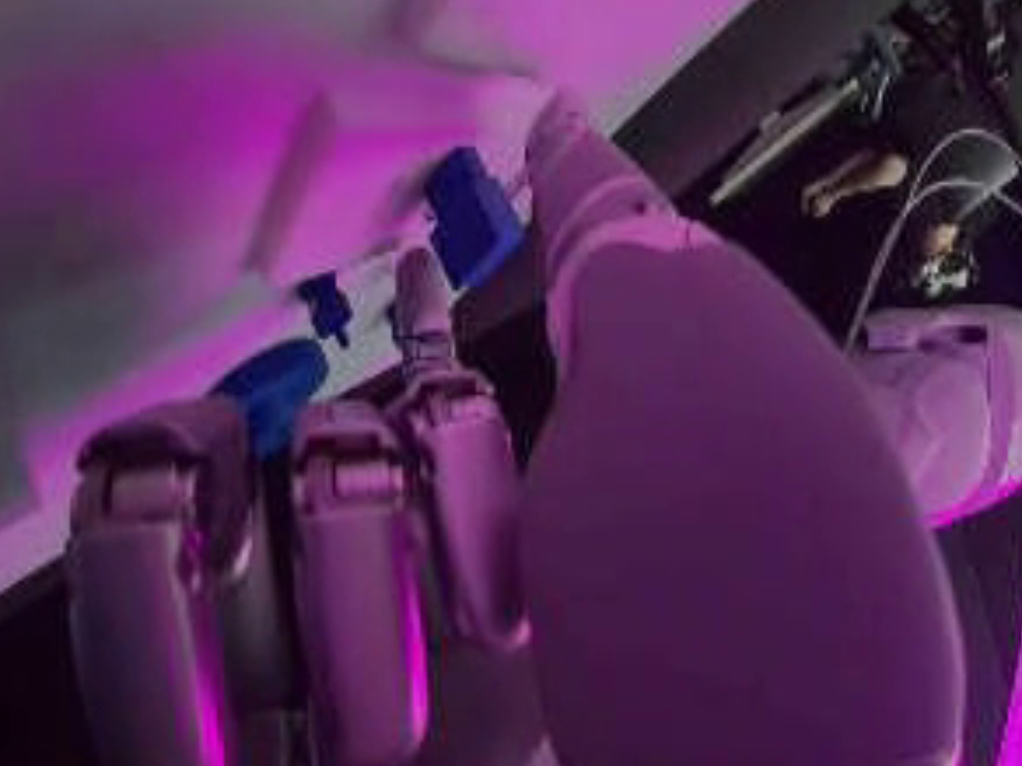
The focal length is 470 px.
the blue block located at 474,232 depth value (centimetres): 12
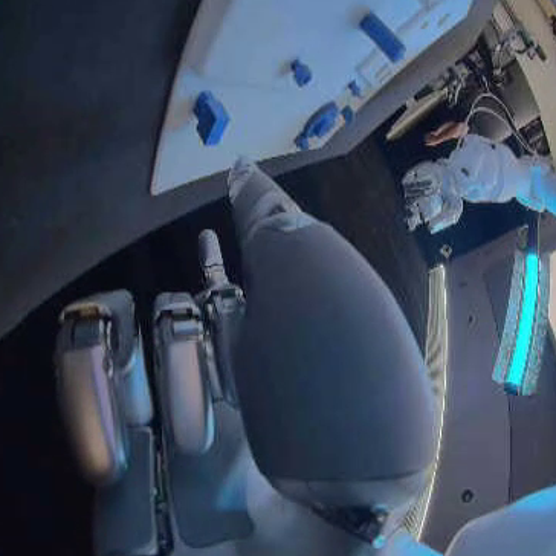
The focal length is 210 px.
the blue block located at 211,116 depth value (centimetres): 11
